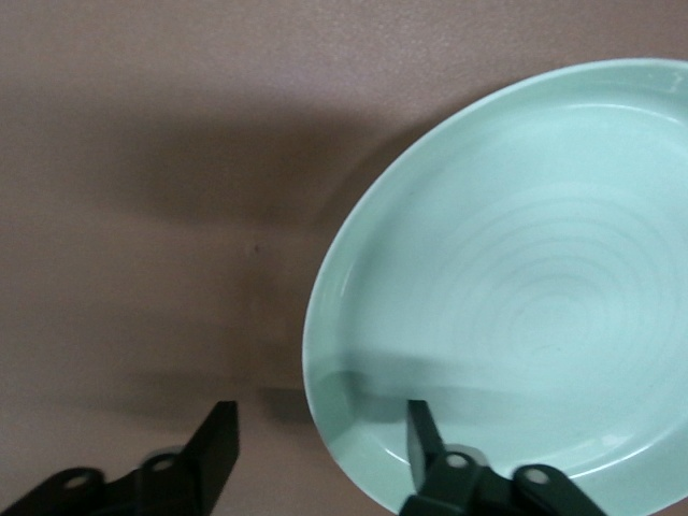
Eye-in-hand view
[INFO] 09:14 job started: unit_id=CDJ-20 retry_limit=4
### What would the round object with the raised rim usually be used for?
Serving or eating food

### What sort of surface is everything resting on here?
A plain brownish surface

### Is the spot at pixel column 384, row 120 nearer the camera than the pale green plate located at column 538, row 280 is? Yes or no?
Yes

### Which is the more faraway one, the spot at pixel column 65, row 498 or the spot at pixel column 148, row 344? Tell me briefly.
The spot at pixel column 148, row 344 is the more distant one.

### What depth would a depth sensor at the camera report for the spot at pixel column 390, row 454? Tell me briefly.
The spot at pixel column 390, row 454 sits about 17.2cm away.

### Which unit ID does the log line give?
CDJ-20

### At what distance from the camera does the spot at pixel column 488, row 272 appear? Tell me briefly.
Depth: 14.7cm.

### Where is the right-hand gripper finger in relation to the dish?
The right gripper finger is over the lower edge of the dish.

